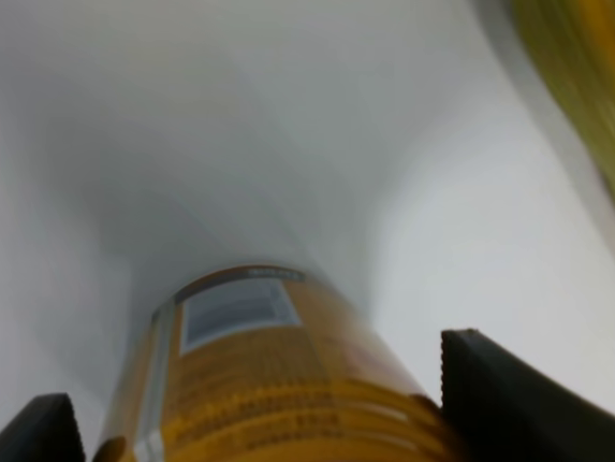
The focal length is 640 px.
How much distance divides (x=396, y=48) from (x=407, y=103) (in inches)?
0.49

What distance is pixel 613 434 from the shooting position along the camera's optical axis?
80mm

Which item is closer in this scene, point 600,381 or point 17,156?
point 17,156

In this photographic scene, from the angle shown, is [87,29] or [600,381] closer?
[87,29]

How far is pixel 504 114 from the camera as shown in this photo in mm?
153

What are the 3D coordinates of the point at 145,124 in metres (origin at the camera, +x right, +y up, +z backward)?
(-0.035, 0.023, -0.141)

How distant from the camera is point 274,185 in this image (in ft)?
0.487

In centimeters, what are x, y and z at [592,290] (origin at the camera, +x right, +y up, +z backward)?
(7.2, -1.5, -16.6)

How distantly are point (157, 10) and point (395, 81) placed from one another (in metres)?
0.054

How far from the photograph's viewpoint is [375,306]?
0.519 ft

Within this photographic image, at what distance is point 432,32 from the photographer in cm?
14.7

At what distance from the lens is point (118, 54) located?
0.449ft

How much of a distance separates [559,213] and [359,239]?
50 mm

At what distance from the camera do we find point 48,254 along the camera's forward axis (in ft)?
0.470

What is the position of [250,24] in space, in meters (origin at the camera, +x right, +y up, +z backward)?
(-0.012, 0.044, -0.140)

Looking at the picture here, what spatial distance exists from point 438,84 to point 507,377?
76mm

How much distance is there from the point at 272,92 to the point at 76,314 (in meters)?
0.067

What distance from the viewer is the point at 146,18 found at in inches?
5.36

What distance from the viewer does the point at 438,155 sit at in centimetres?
15.3

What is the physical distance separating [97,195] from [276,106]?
0.044m
